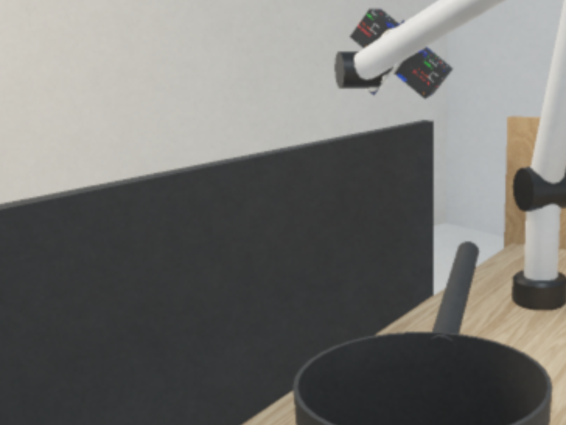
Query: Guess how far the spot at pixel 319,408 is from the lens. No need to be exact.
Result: 54 cm
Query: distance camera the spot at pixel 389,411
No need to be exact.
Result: 58 cm
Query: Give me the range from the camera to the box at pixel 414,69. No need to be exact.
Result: 129 cm
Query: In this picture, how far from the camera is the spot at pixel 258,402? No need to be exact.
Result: 91 cm
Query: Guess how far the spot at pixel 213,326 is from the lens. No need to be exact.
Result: 83 cm
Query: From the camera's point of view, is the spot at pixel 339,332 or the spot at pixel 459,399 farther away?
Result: the spot at pixel 339,332
